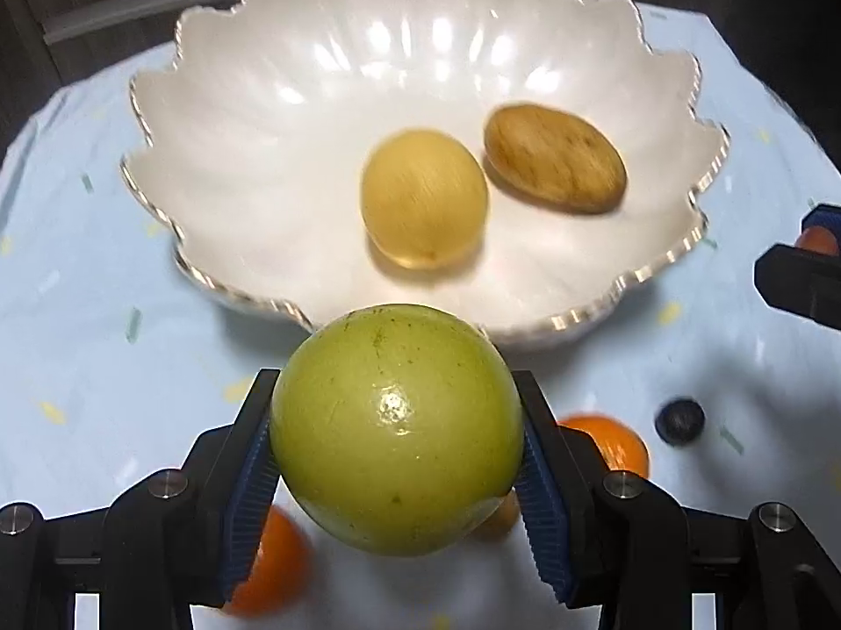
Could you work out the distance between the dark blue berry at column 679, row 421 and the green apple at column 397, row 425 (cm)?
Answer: approx. 16.7 centimeters
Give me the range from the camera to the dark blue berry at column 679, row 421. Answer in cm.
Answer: approx. 19.1 centimeters
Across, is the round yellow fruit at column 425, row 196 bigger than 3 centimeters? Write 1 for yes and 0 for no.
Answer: 1
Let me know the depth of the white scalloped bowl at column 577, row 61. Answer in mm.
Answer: approx. 300 millimeters
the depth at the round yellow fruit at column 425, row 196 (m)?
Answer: approx. 0.207 meters
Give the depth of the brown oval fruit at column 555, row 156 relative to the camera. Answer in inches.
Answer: approx. 9.5 inches
